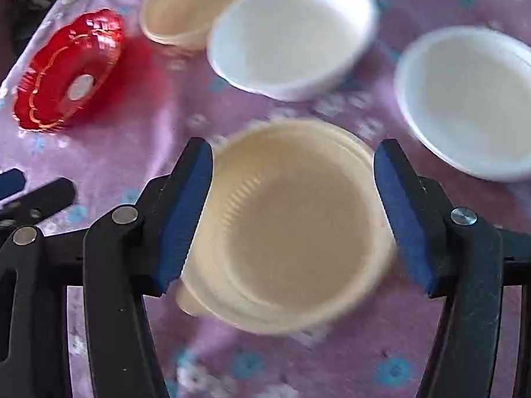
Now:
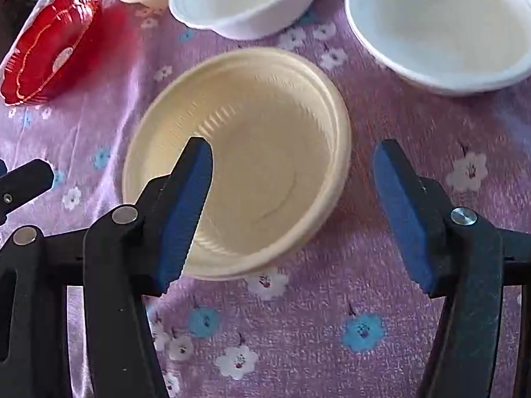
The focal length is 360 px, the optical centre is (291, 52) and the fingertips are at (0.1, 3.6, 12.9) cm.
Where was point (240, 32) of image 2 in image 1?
[283, 95]
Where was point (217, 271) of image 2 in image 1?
[264, 325]
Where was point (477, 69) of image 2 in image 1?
[503, 153]
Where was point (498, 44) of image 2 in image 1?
[523, 131]
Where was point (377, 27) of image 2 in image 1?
[418, 107]
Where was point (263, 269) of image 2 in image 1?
[309, 325]
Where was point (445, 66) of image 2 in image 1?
[476, 149]
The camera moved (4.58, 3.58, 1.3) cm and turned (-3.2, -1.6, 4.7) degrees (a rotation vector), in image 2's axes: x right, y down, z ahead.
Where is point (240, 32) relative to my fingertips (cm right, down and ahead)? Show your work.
Same point in image 1: (283, 95)
Lens distortion: small
Without the rotation = (283, 95) rotated by (3.2, 1.6, -4.7) degrees = (296, 75)
Parallax in x = 296 − 240 = 56 px
Pixels from centre = 296 − 291 = 5 px
Depth = (focal length × move right − pixels from centre × move ahead) ÷ parallax = (360 × 4.58 − 5 × 1.3) ÷ 56 = (1648.8 − 6.5) ÷ 56 = 1642.3 ÷ 56 = 29.3 cm
Right of the camera = (x − centre x) × depth ÷ focal length = (240 − 291) × 29.3 ÷ 360 = -4.2 cm
Down from the camera = (y − centre y) × depth ÷ focal length = (32 − 52) × 29.3 ÷ 360 = -1.6 cm
From the fingertips = (right, down, depth) − fingertips = (-4.2, -1.6, 29.3) − (0.1, 3.6, 12.9) = (-4.3, -5.2, 16.4) cm
Would the fingertips close on that exact spot? no
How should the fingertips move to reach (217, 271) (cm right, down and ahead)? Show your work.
Same point in image 1: (264, 325)
Lens distortion: too large to triangulate
Depth by eye ≈ 14.9 cm
Right of the camera ≈ -3.6 cm
Down from the camera ≈ 10.7 cm
From the fingertips = (right, down, depth) − fingertips = (-3.6, 10.7, 14.9) − (0.1, 3.6, 12.9) = (-3.7, 7.1, 2.0) cm
Would the fingertips close on that exact spot? no
